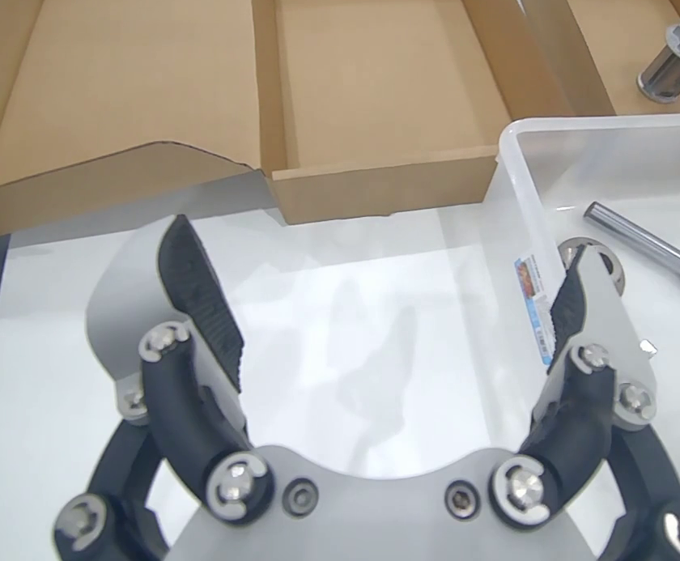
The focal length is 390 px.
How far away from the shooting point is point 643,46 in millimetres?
355

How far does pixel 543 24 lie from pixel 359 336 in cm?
34.3

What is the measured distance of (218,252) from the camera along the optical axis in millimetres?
279

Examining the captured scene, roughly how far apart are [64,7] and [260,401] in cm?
36.6

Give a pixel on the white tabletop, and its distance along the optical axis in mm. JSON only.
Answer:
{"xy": [354, 303], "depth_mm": 269}

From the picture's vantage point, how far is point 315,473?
6.8 cm

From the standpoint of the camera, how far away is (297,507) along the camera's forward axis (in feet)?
0.220

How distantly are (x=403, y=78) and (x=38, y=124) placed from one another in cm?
29.1

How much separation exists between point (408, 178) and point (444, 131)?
0.098m

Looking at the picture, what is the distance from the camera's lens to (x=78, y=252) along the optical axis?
0.918ft

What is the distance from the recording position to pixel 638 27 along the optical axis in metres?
0.363

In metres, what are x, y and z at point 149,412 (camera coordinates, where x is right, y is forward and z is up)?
(-0.037, 0.080, -0.026)

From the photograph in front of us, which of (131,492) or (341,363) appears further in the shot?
(341,363)

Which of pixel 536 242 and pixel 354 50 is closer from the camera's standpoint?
pixel 536 242

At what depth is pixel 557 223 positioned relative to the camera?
29.2cm

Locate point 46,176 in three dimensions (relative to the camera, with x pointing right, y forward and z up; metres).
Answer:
(-0.147, 0.190, 0.052)

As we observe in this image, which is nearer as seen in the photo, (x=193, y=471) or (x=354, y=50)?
(x=193, y=471)

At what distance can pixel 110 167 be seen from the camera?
7.57 inches
